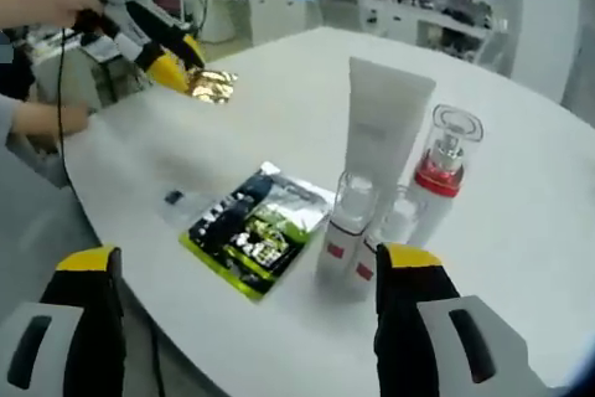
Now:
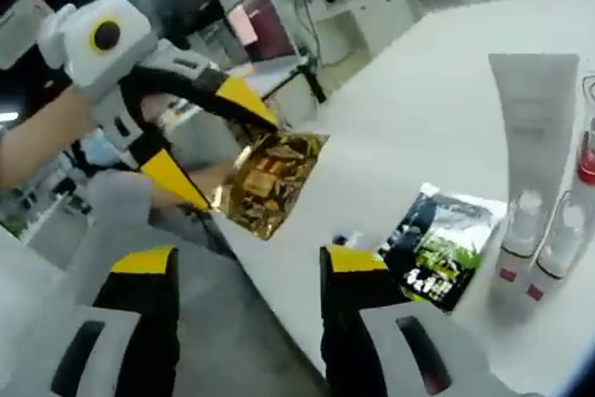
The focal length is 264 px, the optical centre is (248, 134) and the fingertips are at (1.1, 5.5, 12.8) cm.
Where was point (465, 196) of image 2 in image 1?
[303, 182]
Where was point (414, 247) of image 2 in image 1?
[246, 214]
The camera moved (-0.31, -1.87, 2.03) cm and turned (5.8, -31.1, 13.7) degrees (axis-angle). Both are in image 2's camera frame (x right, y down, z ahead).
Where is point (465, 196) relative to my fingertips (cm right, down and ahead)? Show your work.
Match in image 1: (303, 182)
Lens distortion: too large to triangulate
Depth by eye ≈ 21.6 cm
Right of the camera ≈ 24.5 cm
Down from the camera ≈ 7.0 cm
Offset = (right, down, depth) - fingertips = (24.5, 7.0, 21.6) - (1.1, 5.5, 12.8) = (23.4, 1.5, 8.8) cm
Between the fingers? no
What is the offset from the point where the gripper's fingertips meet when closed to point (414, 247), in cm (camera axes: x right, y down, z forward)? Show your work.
Match in image 1: (246, 214)
Lens distortion: too large to triangulate
Depth by eye ≈ 21.5 cm
Right of the camera ≈ 17.2 cm
Down from the camera ≈ 11.7 cm
Offset = (right, down, depth) - fingertips = (17.2, 11.7, 21.5) - (1.1, 5.5, 12.8) = (16.1, 6.2, 8.7) cm
Between the fingers? no
